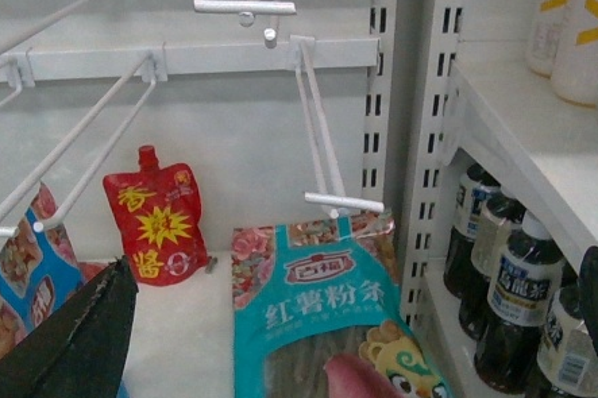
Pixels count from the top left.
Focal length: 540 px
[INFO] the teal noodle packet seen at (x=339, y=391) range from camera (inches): 18
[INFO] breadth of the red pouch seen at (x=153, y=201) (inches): 4
